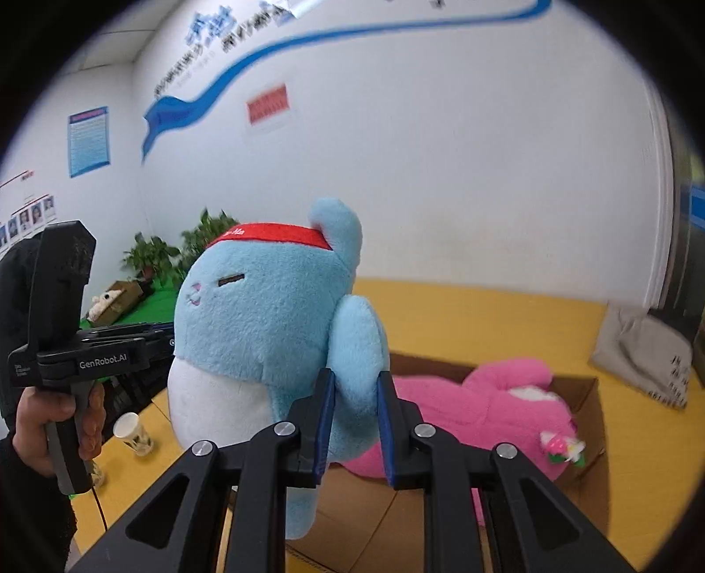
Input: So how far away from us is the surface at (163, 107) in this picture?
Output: About 113.3 cm
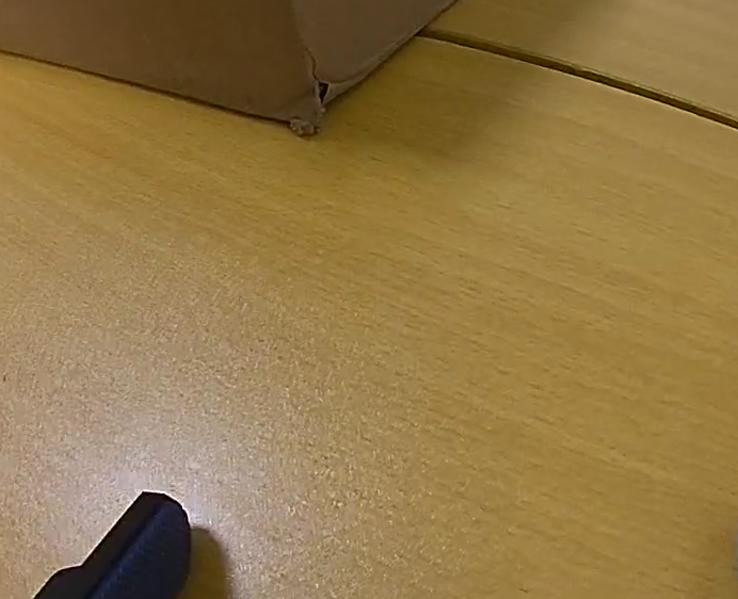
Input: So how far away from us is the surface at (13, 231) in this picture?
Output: About 17.9 cm
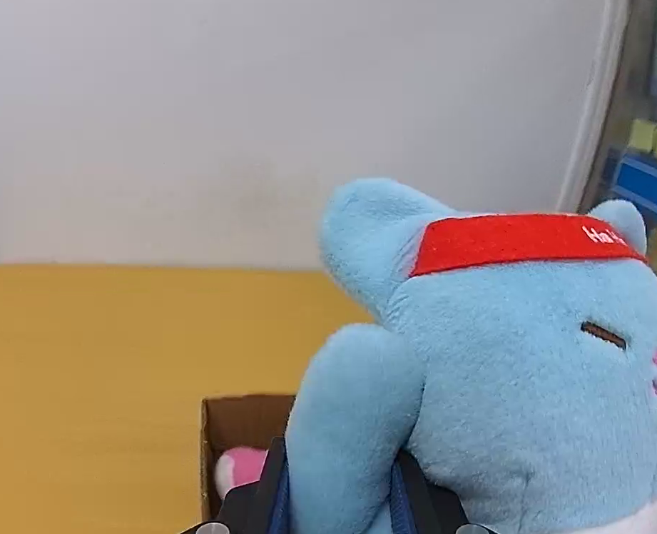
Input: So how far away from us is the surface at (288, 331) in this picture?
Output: About 69.4 cm
